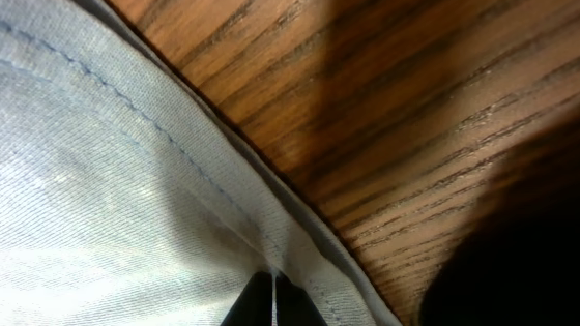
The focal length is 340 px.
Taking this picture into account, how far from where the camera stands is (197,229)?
0.276ft

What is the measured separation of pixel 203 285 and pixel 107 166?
0.04 metres

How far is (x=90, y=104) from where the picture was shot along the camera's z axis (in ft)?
0.22

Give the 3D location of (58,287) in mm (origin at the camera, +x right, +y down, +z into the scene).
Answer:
(-75, 40, 103)

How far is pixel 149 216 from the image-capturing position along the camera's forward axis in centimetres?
8.3

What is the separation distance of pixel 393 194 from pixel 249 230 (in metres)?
0.04

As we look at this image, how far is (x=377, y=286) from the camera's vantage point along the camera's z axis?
92 millimetres

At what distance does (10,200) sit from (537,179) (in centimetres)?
12.0

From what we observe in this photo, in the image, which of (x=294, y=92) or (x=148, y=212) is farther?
(x=148, y=212)

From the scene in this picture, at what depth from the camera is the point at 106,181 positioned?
78 mm

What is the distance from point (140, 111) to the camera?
68mm

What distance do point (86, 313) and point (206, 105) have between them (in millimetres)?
94

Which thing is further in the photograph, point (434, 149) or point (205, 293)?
point (205, 293)

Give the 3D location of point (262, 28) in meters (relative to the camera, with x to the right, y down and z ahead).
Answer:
(-0.005, -0.022, 0.056)

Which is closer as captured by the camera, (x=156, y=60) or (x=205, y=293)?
(x=156, y=60)

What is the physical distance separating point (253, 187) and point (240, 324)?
0.03 metres

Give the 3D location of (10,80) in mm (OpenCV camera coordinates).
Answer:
(-57, -17, 65)

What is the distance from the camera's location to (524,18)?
5.1 cm

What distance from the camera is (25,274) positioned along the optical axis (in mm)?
100

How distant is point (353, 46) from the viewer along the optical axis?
0.06 metres

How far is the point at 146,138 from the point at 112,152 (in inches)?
0.41
